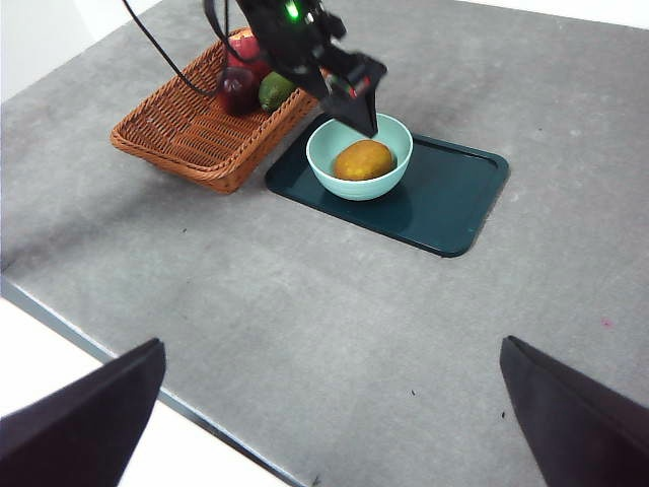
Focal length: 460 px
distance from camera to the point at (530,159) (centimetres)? It's 55.6 centimetres away.
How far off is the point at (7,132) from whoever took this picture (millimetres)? Somewhere near 715 millimetres.
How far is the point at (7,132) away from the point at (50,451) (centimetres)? Looks like 81.0 centimetres.
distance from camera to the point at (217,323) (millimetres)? Looks like 463 millimetres.
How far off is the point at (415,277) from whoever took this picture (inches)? The camera is 18.5 inches from the point at (415,277).
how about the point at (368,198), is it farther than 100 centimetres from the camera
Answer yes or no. No.
